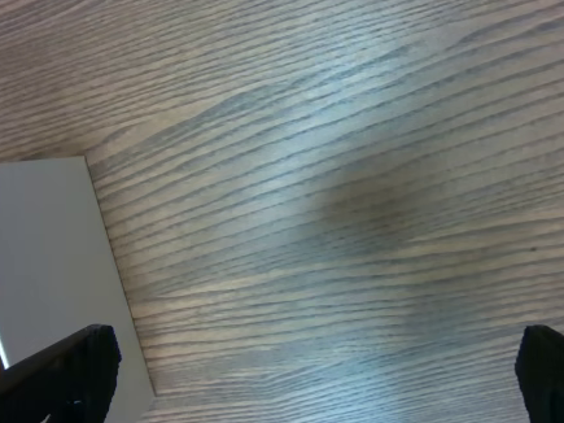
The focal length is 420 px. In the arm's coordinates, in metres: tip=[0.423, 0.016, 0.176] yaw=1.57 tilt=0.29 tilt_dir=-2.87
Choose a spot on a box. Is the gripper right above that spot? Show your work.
Box: at (22, 205)
Where the gripper would land: (335, 208)
Offset right in the picture ≈ -0.168 m
Offset up in the picture ≈ 0.009 m
Picture right, in the arm's axes = (cos(yaw), sin(yaw)) = (cos(1.57), sin(1.57)) = (0.001, 1.000)
Picture up, in the arm's axes = (-sin(yaw), cos(yaw)) = (-1.000, 0.001)
Move = offset right * picture right + offset up * picture up = -0.168 * (0.001, 1.000) + 0.009 * (-1.000, 0.001) = (-0.009, -0.168) m
Target = tip + move = (0.423, 0.016) + (-0.009, -0.168) = (0.414, -0.152) m
Length of the move = sqrt((-0.009)^2 + (-0.168)^2) = 0.168 m
Lined up (within 0.02 m)? 0.168 >= 0.02, so no
